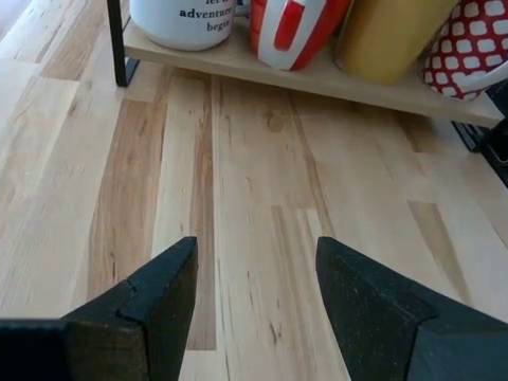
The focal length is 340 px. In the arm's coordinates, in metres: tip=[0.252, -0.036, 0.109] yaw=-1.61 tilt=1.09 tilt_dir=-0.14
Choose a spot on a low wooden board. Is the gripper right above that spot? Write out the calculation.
Low wooden board: at (230, 59)
Spot straight below the gripper: (211, 365)
Gap right in the picture ≈ 0.001 m
Gap up in the picture ≈ 0.258 m
Picture right, in the arm's axes = (cos(yaw), sin(yaw)) = (cos(-1.61), sin(-1.61)) = (-0.039, -0.999)
Picture up, in the arm's axes = (-sin(yaw), cos(yaw)) = (0.999, -0.039)
Move = gap right * picture right + gap up * picture up = 0.001 * (-0.039, -0.999) + 0.258 * (0.999, -0.039) = (0.258, -0.011) m
Goal = tip + move = (0.252, -0.036) + (0.258, -0.011) = (0.510, -0.047) m
Distance to move = sqrt(0.258^2 + (-0.011)^2) = 0.258 m
Lined up (within 0.02 m)? 0.258 >= 0.02, so no
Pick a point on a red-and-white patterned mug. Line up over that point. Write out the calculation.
Red-and-white patterned mug: at (497, 32)
Spot straight below the gripper: (211, 365)
Gap right in the picture ≈ 0.231 m
Gap up in the picture ≈ 0.249 m
Picture right, in the arm's axes = (cos(yaw), sin(yaw)) = (cos(-1.61), sin(-1.61)) = (-0.039, -0.999)
Picture up, in the arm's axes = (-sin(yaw), cos(yaw)) = (0.999, -0.039)
Move = gap right * picture right + gap up * picture up = 0.231 * (-0.039, -0.999) + 0.249 * (0.999, -0.039) = (0.240, -0.240) m
Goal = tip + move = (0.252, -0.036) + (0.240, -0.240) = (0.492, -0.276) m
Distance to move = sqrt(0.240^2 + (-0.240)^2) = 0.339 m
Lined up before moving (within 0.02 m)? 0.339 >= 0.02, so no
